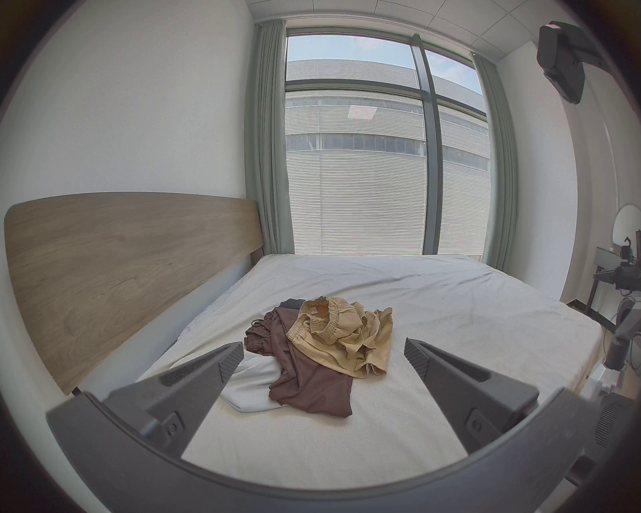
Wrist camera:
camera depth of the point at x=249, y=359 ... 372 millimeters
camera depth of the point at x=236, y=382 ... 306 millimeters
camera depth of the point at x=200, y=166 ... 727 millimeters
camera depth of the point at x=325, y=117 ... 1339 millimeters
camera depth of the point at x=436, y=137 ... 1232 millimeters
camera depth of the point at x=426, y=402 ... 277 millimeters
